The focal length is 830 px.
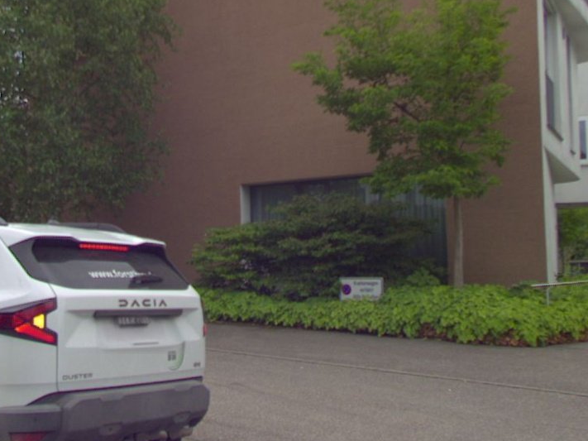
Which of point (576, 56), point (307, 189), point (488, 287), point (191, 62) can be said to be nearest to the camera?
point (488, 287)

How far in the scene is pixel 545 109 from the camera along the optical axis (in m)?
15.6

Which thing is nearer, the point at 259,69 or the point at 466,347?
the point at 466,347

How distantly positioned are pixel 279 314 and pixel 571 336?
9.18 meters

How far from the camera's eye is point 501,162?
15556 millimetres

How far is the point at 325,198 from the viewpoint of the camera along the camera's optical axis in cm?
1565

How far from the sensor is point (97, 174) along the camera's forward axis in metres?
16.7

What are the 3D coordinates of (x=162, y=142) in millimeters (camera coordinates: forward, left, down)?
(17589, 2832, -1627)

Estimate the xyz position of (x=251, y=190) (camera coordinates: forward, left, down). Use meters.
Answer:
(19.05, 0.99, -0.66)

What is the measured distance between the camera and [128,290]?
12.4ft

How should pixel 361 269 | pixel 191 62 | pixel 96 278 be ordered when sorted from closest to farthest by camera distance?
pixel 96 278, pixel 361 269, pixel 191 62

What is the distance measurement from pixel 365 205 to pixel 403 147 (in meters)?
2.00

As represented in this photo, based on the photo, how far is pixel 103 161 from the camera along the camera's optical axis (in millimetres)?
15795

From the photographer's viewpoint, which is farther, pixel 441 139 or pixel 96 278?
pixel 441 139

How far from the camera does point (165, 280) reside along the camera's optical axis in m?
3.95

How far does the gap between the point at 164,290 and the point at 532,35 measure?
1298 cm

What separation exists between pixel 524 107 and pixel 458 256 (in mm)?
3137

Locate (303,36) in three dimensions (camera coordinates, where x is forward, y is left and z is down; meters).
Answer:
(18.00, -0.17, -3.81)

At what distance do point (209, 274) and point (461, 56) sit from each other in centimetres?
1027

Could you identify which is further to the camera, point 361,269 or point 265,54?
point 265,54

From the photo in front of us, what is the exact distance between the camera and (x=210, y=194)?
19.2m

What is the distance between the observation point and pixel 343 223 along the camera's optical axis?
15045mm

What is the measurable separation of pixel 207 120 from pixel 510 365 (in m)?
10.4
